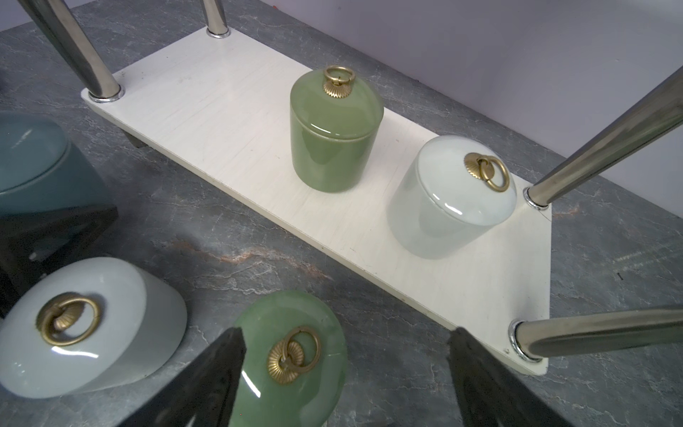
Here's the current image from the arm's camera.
How far are the green tea canister at (333, 140) and the white canister at (93, 325) from each other?
18.0 centimetres

The green tea canister at (333, 140): how wide?
7.0 centimetres

Tell me how far into the scene the white canister at (93, 325) sits, measured from the camera.
13.8 centimetres

